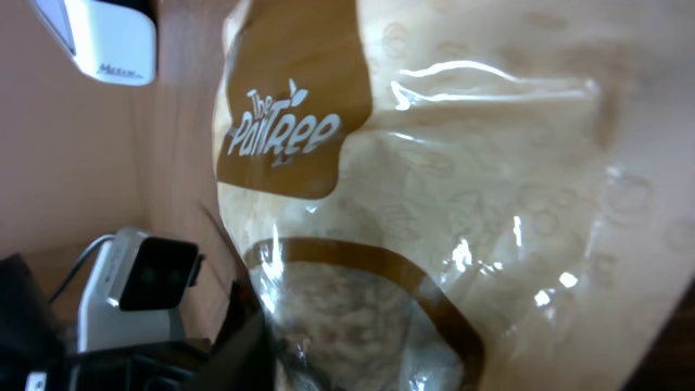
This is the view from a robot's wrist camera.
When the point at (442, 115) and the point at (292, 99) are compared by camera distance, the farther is the point at (292, 99).
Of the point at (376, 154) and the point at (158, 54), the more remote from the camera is the point at (158, 54).
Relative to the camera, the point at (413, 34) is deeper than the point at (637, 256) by 2.1 cm.
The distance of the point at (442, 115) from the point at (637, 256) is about 3.6 cm.
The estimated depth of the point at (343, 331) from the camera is 7.2 cm.
